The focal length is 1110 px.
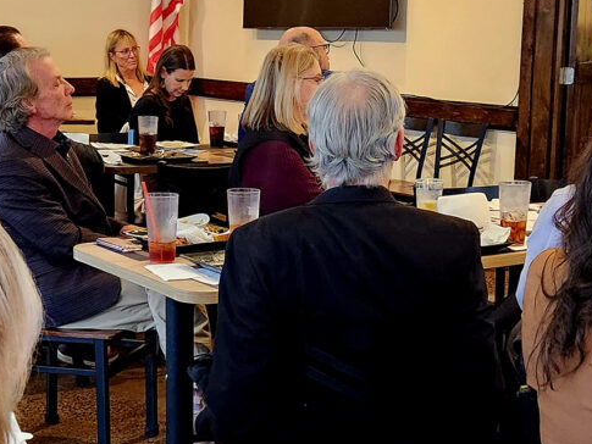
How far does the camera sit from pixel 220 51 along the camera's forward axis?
29.2ft

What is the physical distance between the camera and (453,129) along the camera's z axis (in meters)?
6.84

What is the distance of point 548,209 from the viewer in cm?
280

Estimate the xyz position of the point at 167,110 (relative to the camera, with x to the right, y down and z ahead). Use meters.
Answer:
(-0.71, -0.62, 6.19)

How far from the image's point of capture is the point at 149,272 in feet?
9.17

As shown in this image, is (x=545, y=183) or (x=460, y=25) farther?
(x=460, y=25)

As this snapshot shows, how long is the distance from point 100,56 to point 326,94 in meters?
6.75

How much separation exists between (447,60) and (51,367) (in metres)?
4.06

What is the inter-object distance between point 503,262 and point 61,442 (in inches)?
64.7

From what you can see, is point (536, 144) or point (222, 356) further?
point (536, 144)

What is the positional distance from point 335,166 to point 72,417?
79.0 inches

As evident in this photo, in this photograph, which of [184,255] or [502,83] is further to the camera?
[502,83]

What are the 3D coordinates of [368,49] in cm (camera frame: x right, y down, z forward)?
(48, -116, 747)

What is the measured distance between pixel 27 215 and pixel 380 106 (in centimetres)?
139

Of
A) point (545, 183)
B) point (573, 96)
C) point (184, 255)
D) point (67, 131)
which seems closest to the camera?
point (184, 255)

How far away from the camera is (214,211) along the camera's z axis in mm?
4953

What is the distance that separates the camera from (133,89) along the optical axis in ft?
22.7

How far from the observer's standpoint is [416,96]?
278 inches

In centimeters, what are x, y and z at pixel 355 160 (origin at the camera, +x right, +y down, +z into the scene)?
(13, -13, 236)

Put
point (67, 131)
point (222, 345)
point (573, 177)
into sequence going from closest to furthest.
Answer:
point (573, 177) < point (222, 345) < point (67, 131)

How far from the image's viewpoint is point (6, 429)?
104 cm

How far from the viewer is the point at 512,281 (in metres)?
3.77

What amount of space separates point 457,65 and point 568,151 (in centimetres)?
93
